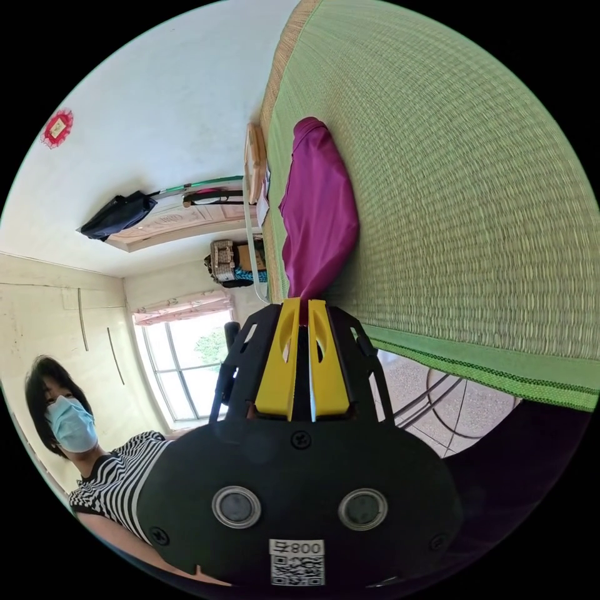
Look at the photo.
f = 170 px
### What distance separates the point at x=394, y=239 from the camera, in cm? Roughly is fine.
14

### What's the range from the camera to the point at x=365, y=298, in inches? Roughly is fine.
8

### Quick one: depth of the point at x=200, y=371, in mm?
2951

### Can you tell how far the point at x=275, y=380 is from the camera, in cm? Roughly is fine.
7

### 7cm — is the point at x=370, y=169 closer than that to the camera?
No

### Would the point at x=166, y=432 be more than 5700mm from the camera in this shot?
No

